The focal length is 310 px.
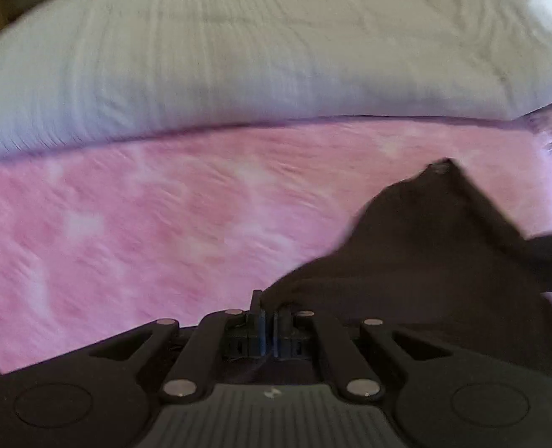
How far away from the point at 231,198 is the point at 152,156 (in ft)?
0.502

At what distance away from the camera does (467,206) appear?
450 mm

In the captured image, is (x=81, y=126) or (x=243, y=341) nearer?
(x=243, y=341)

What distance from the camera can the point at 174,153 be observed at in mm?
476

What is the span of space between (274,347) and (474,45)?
0.896 metres

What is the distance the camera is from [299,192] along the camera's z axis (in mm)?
465

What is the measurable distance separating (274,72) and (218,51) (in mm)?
100

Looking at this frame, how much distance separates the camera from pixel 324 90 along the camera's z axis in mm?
482

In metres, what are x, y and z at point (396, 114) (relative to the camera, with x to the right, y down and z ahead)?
(0.232, -0.212, 0.545)

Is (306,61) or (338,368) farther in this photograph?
(306,61)

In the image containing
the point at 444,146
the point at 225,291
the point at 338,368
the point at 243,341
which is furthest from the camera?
the point at 444,146

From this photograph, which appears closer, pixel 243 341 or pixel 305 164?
pixel 243 341

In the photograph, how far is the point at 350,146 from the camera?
0.518 meters

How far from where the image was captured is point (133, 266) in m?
0.391

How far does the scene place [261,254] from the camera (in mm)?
418

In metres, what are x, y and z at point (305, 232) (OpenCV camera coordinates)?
(0.042, 0.012, 0.438)

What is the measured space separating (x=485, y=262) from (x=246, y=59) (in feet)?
1.639

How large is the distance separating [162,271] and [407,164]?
17.20 inches

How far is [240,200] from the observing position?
1.481ft

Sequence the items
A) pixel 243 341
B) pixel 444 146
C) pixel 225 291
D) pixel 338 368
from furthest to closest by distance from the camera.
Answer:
pixel 444 146, pixel 225 291, pixel 243 341, pixel 338 368

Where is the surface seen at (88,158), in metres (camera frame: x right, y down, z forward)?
(-0.319, -0.113, 0.454)

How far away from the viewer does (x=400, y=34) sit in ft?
1.850

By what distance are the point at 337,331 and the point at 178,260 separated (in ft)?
1.135
